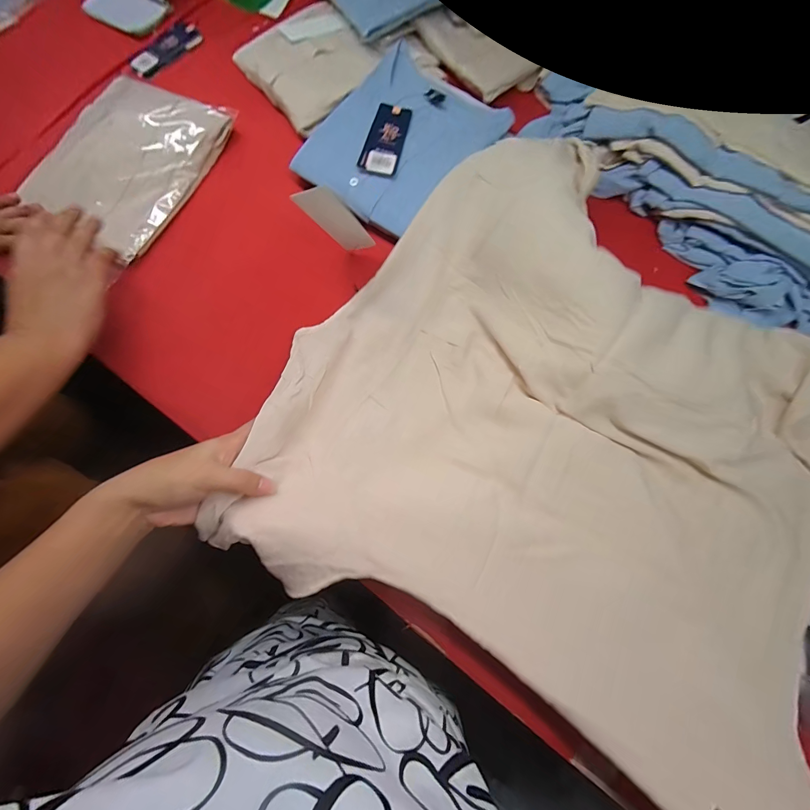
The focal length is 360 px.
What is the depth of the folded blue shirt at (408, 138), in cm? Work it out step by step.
Endpoints: (290, 169), (512, 114)
Actual size ≈ 31.1 cm
Apparent size = √((512 - 290)² + (169 - 114)²) = 229 px
Depth = focal length × actual size / apparent size = 360 × 31.1 / 229 = 48.9 cm
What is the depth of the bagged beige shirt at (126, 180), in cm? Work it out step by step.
Endpoints: (223, 107), (107, 247)
Actual size ≈ 25.3 cm
Apparent size = √((223 - 107)² + (247 - 107)²) = 182 px
Depth = focal length × actual size / apparent size = 360 × 25.3 / 182 = 50.0 cm
